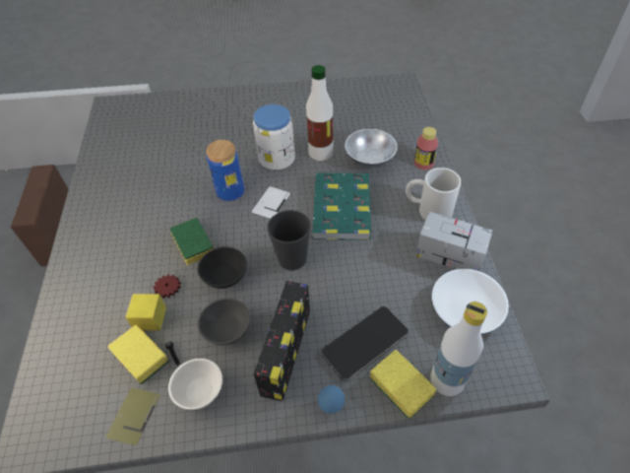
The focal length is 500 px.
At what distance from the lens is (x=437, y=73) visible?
2.681m

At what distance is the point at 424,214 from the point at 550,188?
1.303 metres

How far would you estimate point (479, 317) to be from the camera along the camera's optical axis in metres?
0.675

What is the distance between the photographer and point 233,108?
1.361 meters

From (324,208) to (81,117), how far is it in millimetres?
1473

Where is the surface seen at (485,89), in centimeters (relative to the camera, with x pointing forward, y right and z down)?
(258.1, 89.4, -77.0)

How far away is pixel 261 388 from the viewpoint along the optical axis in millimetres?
826

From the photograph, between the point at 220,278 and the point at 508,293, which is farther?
the point at 508,293

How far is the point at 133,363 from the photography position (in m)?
0.876

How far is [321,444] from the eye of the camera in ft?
4.884

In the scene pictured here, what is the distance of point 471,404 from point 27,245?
1.649m

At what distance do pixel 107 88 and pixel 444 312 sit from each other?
170.7cm

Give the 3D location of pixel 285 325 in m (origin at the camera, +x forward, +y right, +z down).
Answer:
(0.836, -0.047, 0.148)

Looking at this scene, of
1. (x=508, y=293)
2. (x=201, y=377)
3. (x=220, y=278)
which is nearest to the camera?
(x=201, y=377)

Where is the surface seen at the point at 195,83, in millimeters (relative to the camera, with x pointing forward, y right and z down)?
(2671, -623, -801)

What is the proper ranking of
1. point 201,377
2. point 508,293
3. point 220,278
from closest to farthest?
1. point 201,377
2. point 220,278
3. point 508,293

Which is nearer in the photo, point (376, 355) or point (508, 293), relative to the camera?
point (376, 355)

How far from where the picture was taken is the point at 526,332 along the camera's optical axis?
169.1cm

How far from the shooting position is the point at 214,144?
107.0 cm

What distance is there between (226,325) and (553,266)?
4.628ft

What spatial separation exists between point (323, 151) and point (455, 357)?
62.9 cm

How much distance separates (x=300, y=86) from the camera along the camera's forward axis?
4.659 feet
